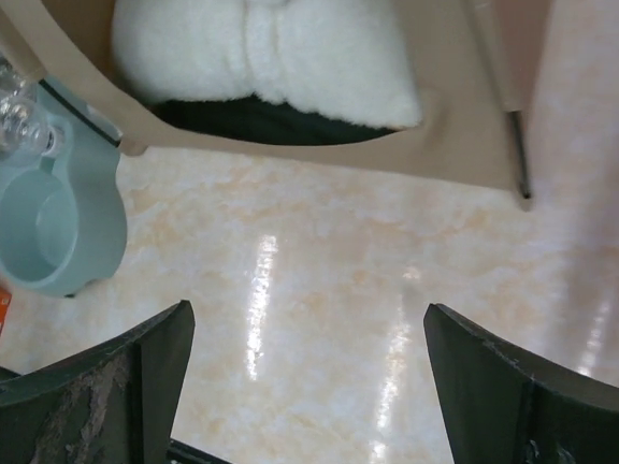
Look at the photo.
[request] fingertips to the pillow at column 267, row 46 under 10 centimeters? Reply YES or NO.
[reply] NO
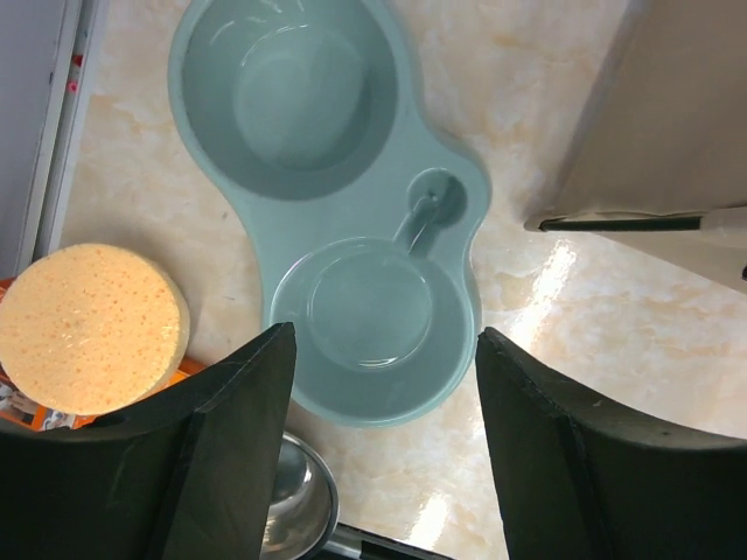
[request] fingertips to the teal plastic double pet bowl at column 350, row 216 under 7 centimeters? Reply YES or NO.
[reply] NO
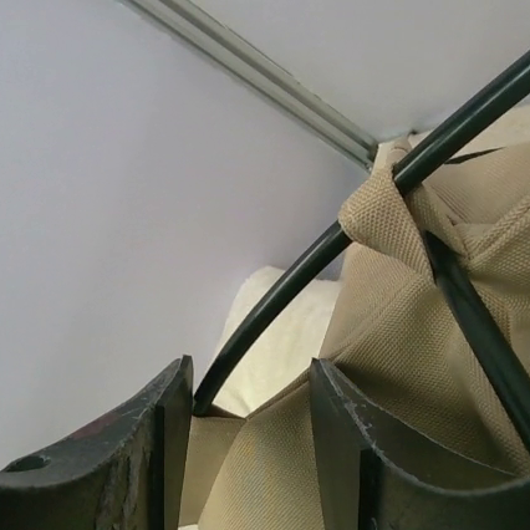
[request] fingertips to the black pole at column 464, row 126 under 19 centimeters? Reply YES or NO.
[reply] YES
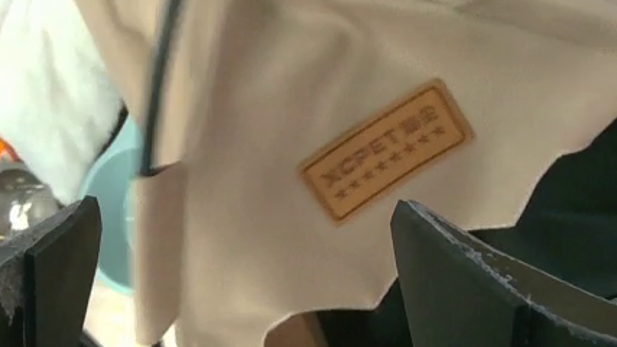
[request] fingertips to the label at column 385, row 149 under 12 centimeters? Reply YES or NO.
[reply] YES
